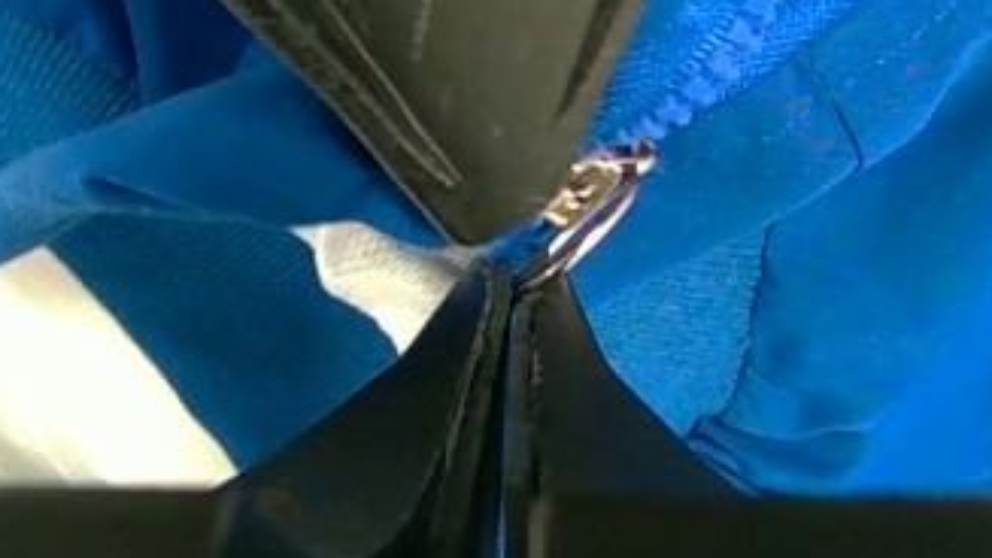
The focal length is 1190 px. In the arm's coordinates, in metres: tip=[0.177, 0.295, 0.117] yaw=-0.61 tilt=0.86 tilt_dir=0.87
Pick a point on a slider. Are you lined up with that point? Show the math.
Slider: pixel (596, 204)
Going straight down, the gripper lands at: (489, 219)
Gap right in the picture ≈ 0.009 m
Gap up in the picture ≈ 0.010 m
Picture right, in the arm's axes = (cos(yaw), sin(yaw)) = (cos(-0.61), sin(-0.61)) = (0.820, -0.573)
Picture up, in the arm's axes = (-sin(yaw), cos(yaw)) = (0.573, 0.820)
Move = gap right * picture right + gap up * picture up = 0.009 * (0.820, -0.573) + 0.010 * (0.573, 0.820) = (0.013, 0.003) m
Target = tip + move = (0.177, 0.295) + (0.013, 0.003) = (0.190, 0.298) m
Length of the move = sqrt(0.013^2 + 0.003^2) = 0.013 m
Lined up (within 0.02 m)? 0.013 < 0.02, so yes
